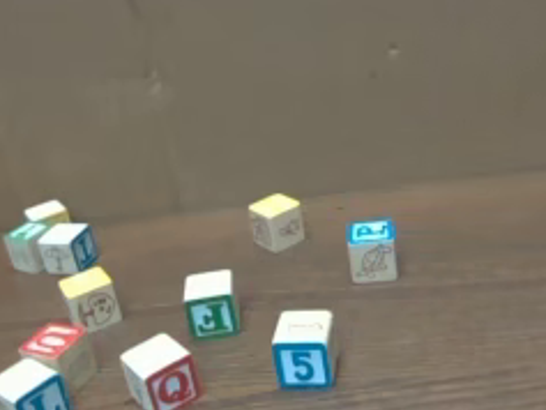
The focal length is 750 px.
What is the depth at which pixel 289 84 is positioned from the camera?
59.8cm

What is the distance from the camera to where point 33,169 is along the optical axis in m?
0.65

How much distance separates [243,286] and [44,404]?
0.16 meters

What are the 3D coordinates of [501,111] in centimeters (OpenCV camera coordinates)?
(17.7, -7.2, 59.1)

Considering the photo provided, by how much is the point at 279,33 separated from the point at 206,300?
0.773 ft

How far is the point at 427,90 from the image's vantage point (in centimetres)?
59.0

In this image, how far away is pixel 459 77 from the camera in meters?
0.58

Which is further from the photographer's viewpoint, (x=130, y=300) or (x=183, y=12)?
(x=183, y=12)

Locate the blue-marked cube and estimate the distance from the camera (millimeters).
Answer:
[302,351], 393 millimeters

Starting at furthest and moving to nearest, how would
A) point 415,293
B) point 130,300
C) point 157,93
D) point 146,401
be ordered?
point 157,93, point 130,300, point 415,293, point 146,401

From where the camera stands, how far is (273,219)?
0.54 m

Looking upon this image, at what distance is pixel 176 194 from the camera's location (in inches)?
25.60

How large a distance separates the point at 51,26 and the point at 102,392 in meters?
0.31

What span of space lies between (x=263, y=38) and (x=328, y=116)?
0.08m

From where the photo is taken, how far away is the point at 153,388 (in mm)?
390

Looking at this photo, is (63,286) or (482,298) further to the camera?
(63,286)

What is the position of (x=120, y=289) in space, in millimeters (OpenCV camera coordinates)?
(-111, 62, 541)

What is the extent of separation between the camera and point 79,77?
24.17 inches
